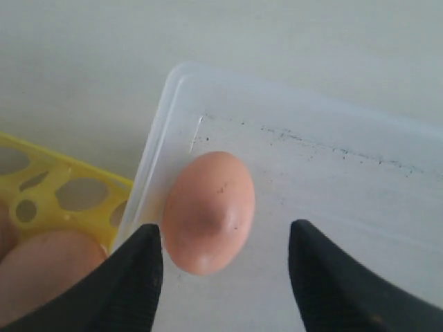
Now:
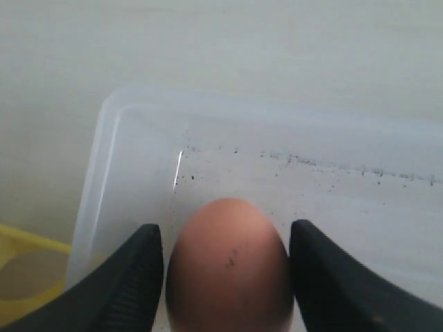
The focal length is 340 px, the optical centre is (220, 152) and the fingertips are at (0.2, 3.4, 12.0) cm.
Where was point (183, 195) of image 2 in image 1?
[198, 152]
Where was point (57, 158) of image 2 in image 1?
[94, 112]
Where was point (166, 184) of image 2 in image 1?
[186, 142]
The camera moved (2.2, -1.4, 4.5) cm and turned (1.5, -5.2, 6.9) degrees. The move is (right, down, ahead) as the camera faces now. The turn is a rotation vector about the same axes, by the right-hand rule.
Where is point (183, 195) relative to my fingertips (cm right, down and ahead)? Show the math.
Same point in image 1: (198, 152)
Lens distortion: small
With the camera's turn undone = (198, 152) rotated by (-1.5, 5.2, -6.9) degrees = (230, 162)
Parallax in x = 230 − 183 = 47 px
Pixels from centre = 230 − 220 = 10 px
Depth = (focal length × move right − pixels from centre × move ahead) / parallax = (340 × 2.2 − 10 × 4.5) / 47 = (748 − 45) / 47 = 703 / 47 = 15.0 cm
Right of the camera = (x − centre x) × depth / focal length = (183 − 220) × 15.0 / 340 = -1.6 cm
Down from the camera = (y − centre y) × depth / focal length = (195 − 152) × 15.0 / 340 = 1.9 cm
From the fingertips = (right, down, depth) − fingertips = (-1.6, 1.9, 15.0) − (0.2, 3.4, 12.0) = (-1.8, -1.5, 3.0) cm
Between the fingers? no
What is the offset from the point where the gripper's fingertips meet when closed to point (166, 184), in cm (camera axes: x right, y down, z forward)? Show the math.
Same point in image 1: (186, 142)
Lens distortion: small
With the camera's turn undone = (186, 142) rotated by (-1.5, 5.2, -6.9) degrees = (216, 153)
Parallax in x = 216 − 166 = 50 px
Pixels from centre = 216 − 220 = -4 px
Depth = (focal length × move right − pixels from centre × move ahead) / parallax = (340 × 2.2 − (-4) × 4.5) / 50 = (748 − (-18)) / 50 = 766 / 50 = 15.3 cm
Right of the camera = (x − centre x) × depth / focal length = (166 − 220) × 15.3 / 340 = -2.4 cm
Down from the camera = (y − centre y) × depth / focal length = (184 − 152) × 15.3 / 340 = 1.4 cm
From the fingertips = (right, down, depth) − fingertips = (-2.4, 1.4, 15.3) − (0.2, 3.4, 12.0) = (-2.6, -2.0, 3.3) cm
Between the fingers? no
